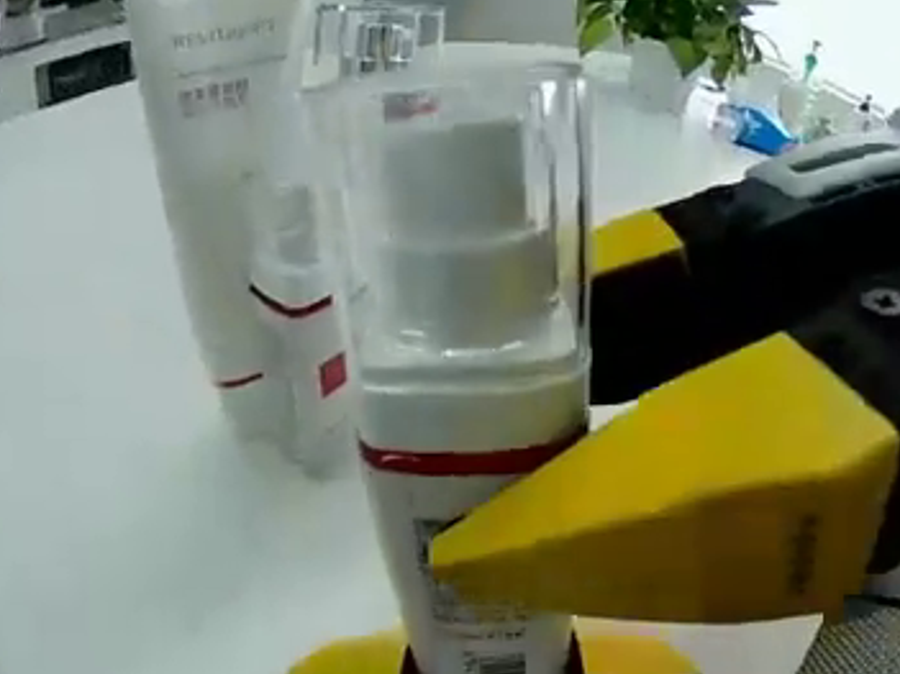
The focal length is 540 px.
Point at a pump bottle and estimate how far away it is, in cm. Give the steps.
Position in the image: (460, 375)
Endpoints: (352, 376), (589, 359)
Size in the image = sqrt((589 - 352)**2 + (376 - 359)**2) = 238 px
Real size ~ 2.5 cm
Depth = focal length * real size / size in the image = 540 * 2.5 / 238 = 5.7 cm
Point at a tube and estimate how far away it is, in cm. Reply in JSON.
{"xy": [237, 144], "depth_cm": 14.1}
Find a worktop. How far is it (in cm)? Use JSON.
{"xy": [19, 401], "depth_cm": 20.7}
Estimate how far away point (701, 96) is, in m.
1.11
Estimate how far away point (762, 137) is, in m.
0.76
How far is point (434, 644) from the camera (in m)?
0.08
